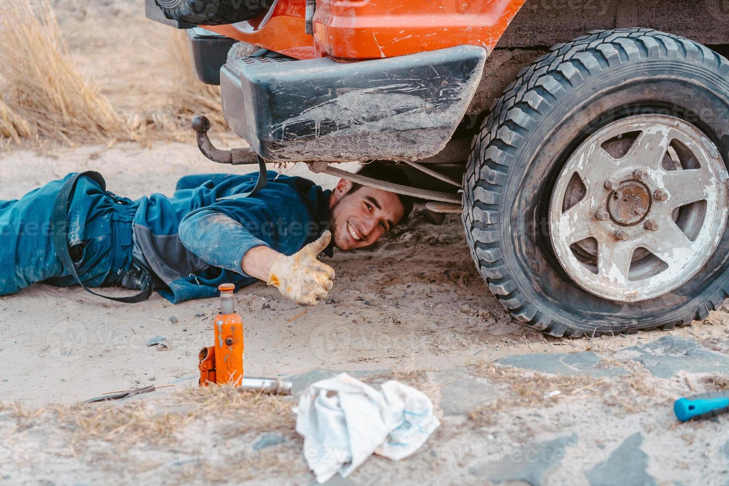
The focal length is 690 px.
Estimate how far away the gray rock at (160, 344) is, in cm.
298.4
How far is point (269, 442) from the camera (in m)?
1.914
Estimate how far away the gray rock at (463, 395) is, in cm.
215.0
